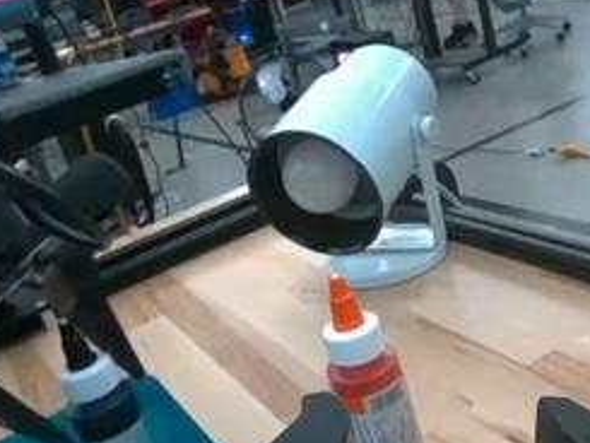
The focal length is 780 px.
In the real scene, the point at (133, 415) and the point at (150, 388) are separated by 23 millimetres, point to point.
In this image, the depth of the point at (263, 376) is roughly 542 millimetres.
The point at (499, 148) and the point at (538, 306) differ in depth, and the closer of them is the point at (538, 306).
